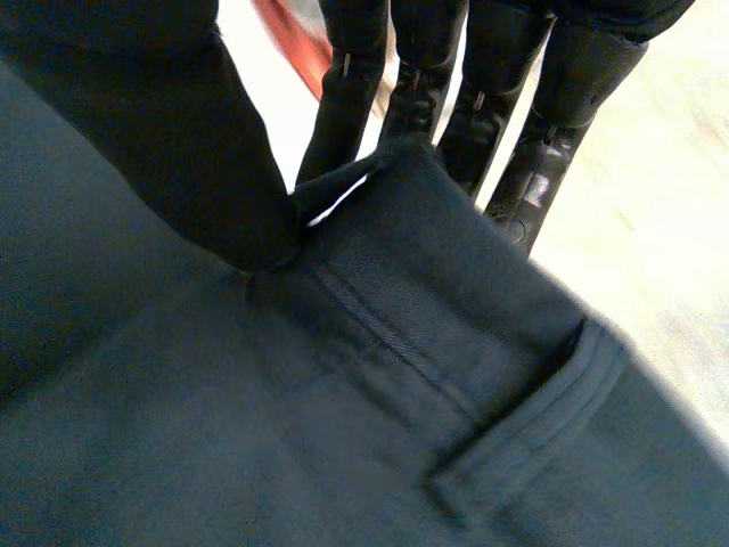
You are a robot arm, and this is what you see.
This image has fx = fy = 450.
Input: Depth to pixel column 712, row 325, please. [millimetres] Leave out the unit.
Output: 516
Input: Quick one: depth of pixel column 574, row 262, in millimetres? Leave out the unit.
Output: 637
Input: How far away from the viewer does pixel column 591, row 165 sit, in millimetres? Leave out the unit.
Output: 685
Input: how far apart pixel column 712, row 325 and pixel column 706, row 155
[millimetres] Leave out the unit.
Output: 241
